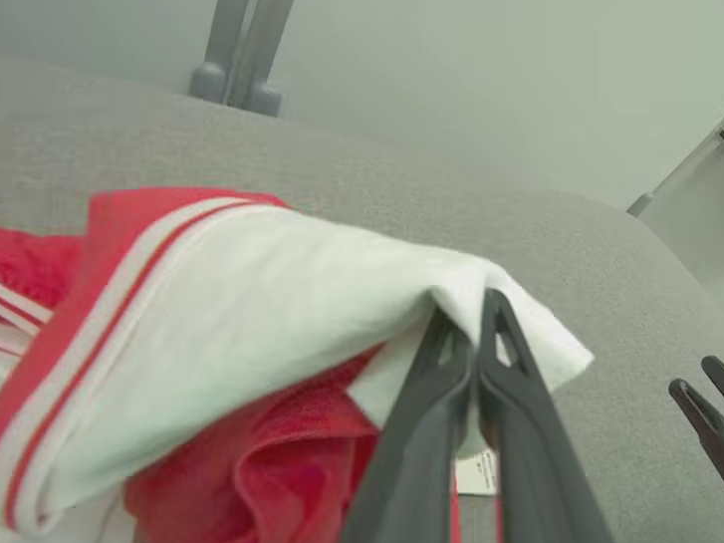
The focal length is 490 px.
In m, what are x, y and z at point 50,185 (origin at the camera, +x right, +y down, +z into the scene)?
(-0.154, -0.043, 0.274)

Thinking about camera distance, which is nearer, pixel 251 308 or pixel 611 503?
pixel 251 308

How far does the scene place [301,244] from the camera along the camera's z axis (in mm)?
112

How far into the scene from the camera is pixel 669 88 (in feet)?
2.758

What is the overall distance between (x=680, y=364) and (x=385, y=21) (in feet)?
1.793

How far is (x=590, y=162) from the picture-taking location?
0.949 meters

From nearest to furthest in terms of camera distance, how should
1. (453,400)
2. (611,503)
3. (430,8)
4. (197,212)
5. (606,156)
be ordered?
(453,400), (197,212), (611,503), (430,8), (606,156)

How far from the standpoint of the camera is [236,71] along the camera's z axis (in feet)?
2.201

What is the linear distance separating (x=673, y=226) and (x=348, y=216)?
220.9 centimetres

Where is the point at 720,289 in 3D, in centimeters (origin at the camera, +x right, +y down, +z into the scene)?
(147.7, 7.3, 177.9)

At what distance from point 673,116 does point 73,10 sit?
993 mm

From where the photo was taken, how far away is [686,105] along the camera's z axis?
88.3 centimetres

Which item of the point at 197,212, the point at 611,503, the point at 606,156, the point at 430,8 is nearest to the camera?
the point at 197,212

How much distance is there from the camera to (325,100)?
720mm

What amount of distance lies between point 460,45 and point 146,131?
510 mm

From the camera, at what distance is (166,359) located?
4.08 inches

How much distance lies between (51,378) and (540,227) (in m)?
0.429

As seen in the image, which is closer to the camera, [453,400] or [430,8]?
[453,400]

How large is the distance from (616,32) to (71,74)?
0.750 meters

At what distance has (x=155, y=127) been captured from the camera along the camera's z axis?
34.2 cm

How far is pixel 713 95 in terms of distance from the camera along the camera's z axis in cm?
88.0

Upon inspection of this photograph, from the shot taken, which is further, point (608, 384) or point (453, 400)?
point (608, 384)

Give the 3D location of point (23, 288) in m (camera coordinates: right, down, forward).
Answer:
(-0.137, 0.007, 0.225)
